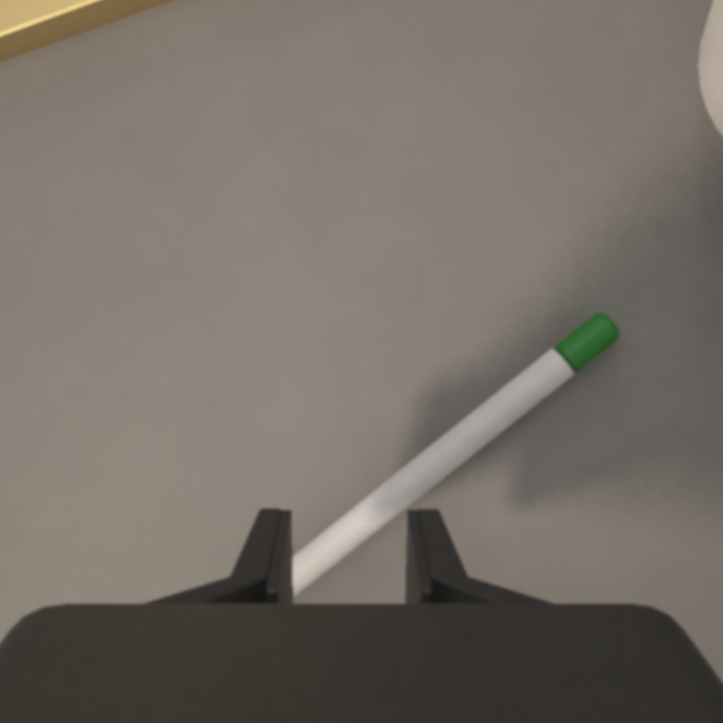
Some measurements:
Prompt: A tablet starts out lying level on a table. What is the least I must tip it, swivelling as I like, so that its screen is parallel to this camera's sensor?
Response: 10°.

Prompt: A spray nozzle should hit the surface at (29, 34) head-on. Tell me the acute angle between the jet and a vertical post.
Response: 89°.

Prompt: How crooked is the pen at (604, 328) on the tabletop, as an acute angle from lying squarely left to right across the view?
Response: 39°.

